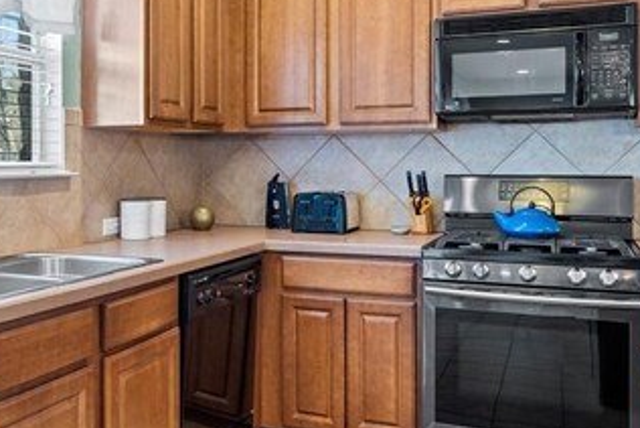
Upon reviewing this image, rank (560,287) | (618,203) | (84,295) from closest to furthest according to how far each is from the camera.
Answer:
(84,295) < (560,287) < (618,203)

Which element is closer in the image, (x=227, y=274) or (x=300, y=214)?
(x=227, y=274)

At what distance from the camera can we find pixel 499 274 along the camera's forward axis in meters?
2.65

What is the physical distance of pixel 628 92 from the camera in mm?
2792

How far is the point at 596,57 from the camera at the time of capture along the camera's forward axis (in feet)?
9.23

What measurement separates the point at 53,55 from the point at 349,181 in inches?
60.6

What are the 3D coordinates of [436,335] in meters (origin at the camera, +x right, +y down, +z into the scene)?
(0.44, 0.46, 2.75)

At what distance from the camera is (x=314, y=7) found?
3233 millimetres

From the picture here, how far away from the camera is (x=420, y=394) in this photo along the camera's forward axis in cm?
283

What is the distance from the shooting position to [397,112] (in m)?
3.12

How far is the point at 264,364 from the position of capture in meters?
3.05

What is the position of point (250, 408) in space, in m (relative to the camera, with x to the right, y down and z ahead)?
(-0.30, 0.82, 2.98)

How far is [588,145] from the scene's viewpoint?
3.19 m

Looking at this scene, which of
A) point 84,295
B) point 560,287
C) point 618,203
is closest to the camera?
point 84,295

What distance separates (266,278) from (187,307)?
67 cm

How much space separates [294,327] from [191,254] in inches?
27.2

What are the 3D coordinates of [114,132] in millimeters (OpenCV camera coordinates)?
(-899, -353, 2977)

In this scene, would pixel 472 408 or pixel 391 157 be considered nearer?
pixel 472 408

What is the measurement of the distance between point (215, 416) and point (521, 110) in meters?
1.71

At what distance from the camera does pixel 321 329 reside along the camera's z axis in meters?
2.95

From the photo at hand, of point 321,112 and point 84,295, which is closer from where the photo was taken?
point 84,295

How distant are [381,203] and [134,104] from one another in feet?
4.39

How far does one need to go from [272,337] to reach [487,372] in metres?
0.89
